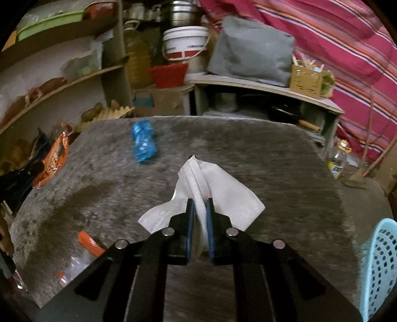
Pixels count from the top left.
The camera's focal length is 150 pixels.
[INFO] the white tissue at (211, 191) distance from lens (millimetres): 139
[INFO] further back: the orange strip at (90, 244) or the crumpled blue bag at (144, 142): crumpled blue bag
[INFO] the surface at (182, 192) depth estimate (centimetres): 14.2
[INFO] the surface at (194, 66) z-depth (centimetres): 82.8
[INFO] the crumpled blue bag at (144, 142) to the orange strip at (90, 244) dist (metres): 0.205
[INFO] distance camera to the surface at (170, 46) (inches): 29.8
